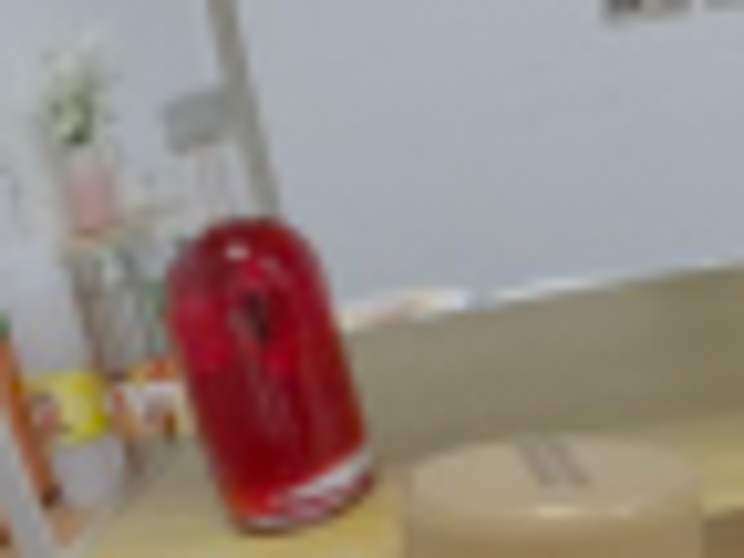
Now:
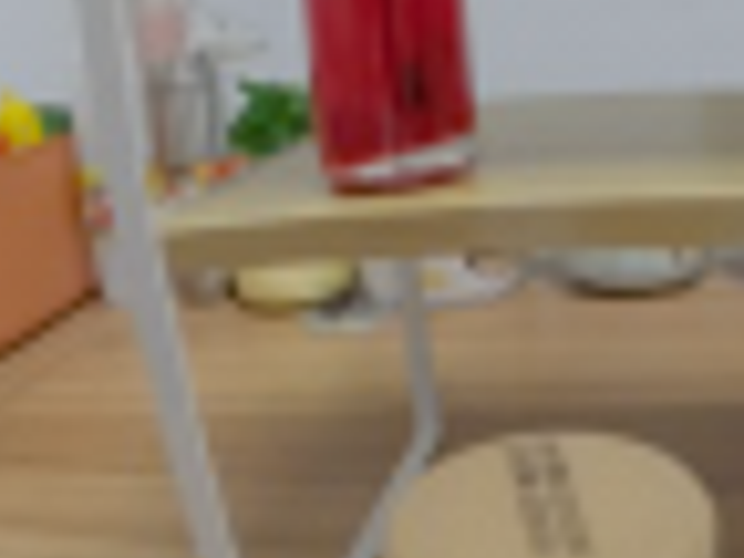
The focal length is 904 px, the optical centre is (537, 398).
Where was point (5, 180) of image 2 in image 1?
out of view
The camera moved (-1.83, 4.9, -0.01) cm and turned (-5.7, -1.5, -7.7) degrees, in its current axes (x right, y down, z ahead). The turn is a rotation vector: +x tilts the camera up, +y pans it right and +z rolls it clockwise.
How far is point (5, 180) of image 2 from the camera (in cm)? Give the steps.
Same point in image 1: out of view, so can't triangulate
Depth ≈ 58.2 cm
